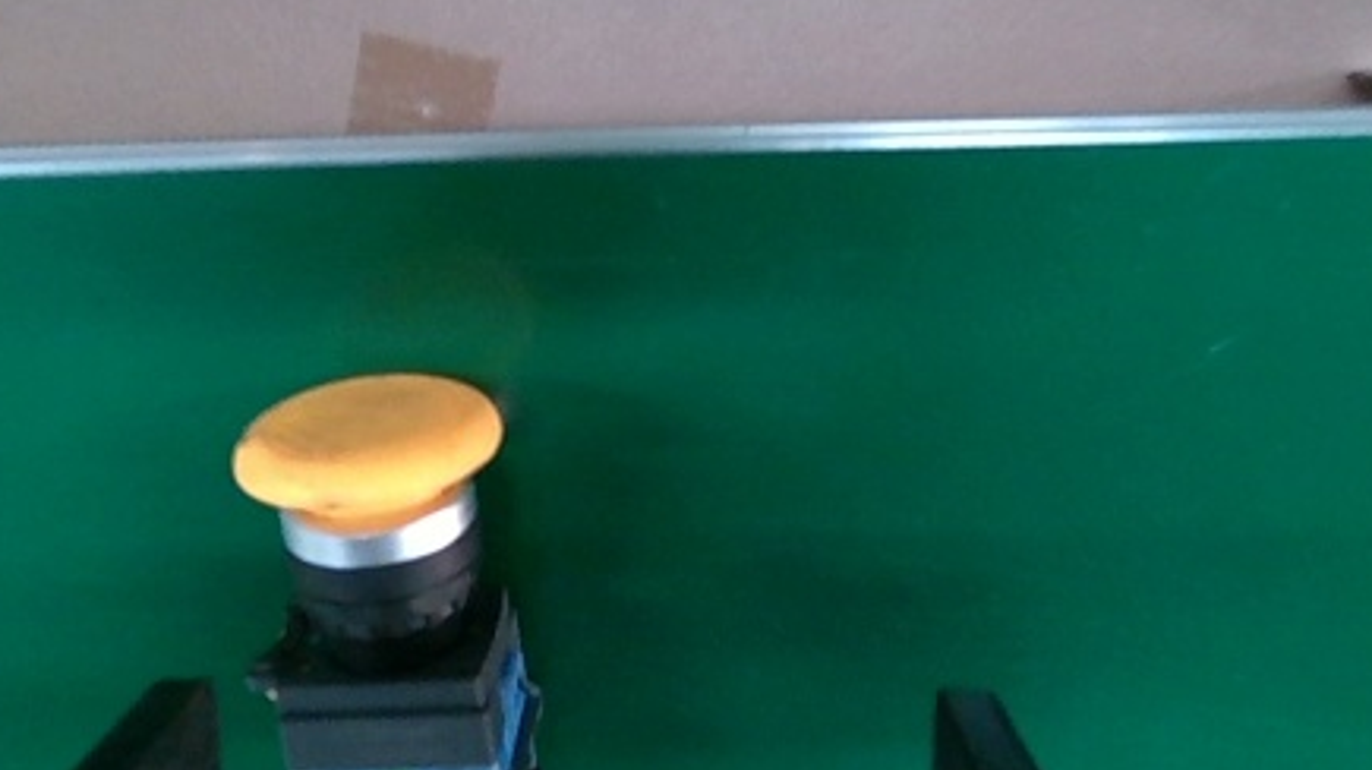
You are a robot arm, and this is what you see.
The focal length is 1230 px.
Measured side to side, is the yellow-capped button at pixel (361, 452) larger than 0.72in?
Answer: yes
